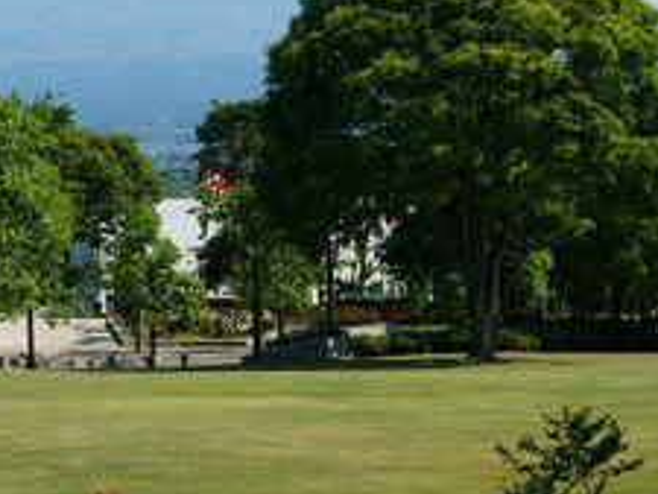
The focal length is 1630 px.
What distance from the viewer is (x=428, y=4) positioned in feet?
196

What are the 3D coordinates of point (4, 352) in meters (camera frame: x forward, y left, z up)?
(78.15, 15.68, -5.10)

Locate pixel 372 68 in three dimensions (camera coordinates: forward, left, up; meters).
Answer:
(57.60, -1.53, 6.28)

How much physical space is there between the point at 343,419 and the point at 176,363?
31.5m

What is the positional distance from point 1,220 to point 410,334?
19.3 metres

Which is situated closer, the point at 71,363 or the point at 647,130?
the point at 647,130

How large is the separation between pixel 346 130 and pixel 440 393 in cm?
1389

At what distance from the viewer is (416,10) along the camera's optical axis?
60380 mm

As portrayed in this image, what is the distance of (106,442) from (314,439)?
4893 millimetres

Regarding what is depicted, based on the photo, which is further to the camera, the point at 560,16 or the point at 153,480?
the point at 560,16

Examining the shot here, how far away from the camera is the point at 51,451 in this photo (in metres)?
36.7

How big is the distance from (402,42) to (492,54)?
4.41 m

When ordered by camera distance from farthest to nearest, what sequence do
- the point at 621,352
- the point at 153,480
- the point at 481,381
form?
the point at 621,352
the point at 481,381
the point at 153,480

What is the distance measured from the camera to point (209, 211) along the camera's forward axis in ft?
248

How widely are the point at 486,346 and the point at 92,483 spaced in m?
33.8

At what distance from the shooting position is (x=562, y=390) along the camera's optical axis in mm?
50266

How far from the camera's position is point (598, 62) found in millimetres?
59110

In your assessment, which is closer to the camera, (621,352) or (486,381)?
(486,381)

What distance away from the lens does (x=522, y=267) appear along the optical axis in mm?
78614

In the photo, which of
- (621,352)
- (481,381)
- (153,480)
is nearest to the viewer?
(153,480)

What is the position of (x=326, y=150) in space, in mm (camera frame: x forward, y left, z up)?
(58376, 119, 3448)

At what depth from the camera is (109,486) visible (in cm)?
3146

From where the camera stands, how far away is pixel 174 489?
31.1 m
